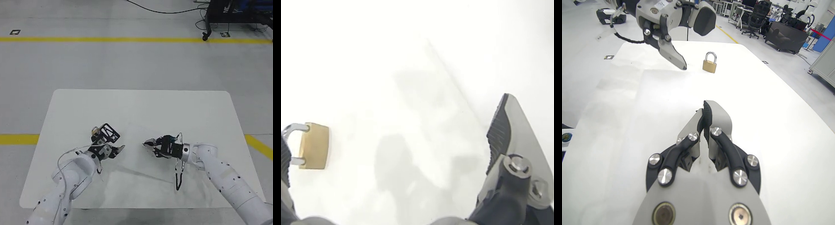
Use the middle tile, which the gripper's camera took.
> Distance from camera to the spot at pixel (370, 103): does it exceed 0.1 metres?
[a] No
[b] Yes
[b] Yes
